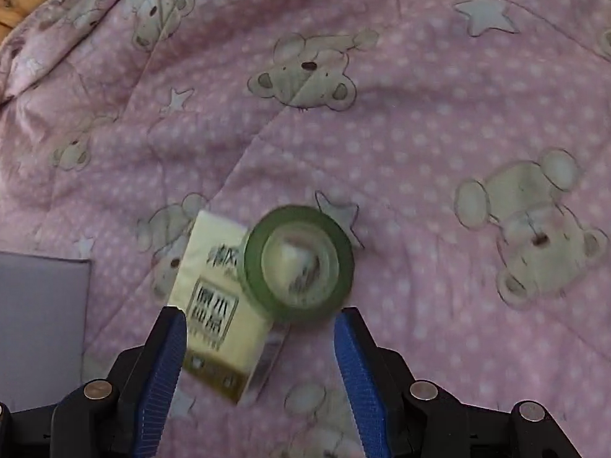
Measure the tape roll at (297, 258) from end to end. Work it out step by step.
Actual span ≈ 4.7 cm
Edge pixels: (296, 205), (296, 322)
Span in pixels = 322 − 205 = 117 px
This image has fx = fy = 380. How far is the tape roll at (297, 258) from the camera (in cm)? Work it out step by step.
Distance from the camera = focal length × actual span / span in pixels = 380 × 4.7 / 117 = 15.3 cm
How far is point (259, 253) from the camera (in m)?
0.15
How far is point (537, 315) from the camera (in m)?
0.11
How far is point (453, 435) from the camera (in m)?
0.06
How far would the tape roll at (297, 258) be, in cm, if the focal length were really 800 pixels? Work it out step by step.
Distance from the camera = focal length × actual span / span in pixels = 800 × 4.7 / 117 = 32.1 cm
